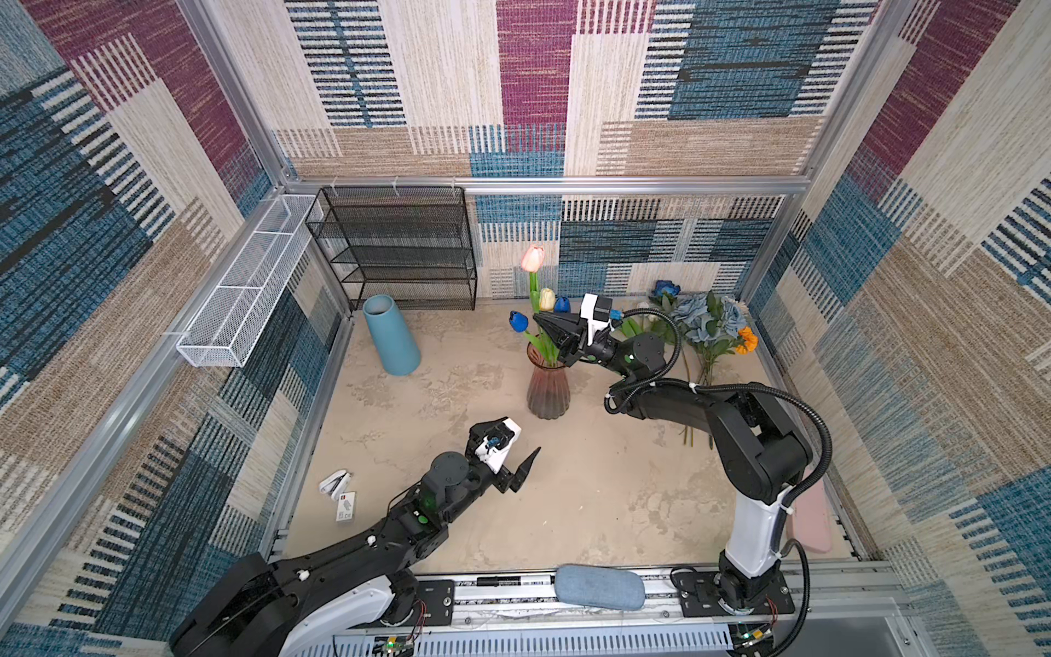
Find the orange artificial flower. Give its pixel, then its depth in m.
(751, 340), 1.097 m
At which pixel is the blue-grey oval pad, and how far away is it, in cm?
(582, 585), 73.9 cm
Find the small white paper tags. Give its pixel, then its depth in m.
(335, 485), 0.860 m
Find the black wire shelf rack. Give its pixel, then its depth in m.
(411, 246), 1.122 m
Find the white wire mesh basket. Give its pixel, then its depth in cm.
(219, 334), 70.8 cm
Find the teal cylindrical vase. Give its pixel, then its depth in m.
(399, 354), 1.049 m
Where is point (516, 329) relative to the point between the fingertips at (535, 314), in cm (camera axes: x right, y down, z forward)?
-3.7, 2.5, 6.6
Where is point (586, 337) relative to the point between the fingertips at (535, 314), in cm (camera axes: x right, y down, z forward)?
8.9, 4.2, -2.3
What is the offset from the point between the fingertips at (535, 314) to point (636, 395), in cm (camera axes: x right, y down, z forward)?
17.4, 14.1, -3.5
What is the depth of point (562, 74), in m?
0.81
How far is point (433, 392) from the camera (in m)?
1.04
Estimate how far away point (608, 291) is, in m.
1.28
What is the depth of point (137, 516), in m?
0.59
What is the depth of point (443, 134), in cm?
89.0
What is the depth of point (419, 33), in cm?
74.4
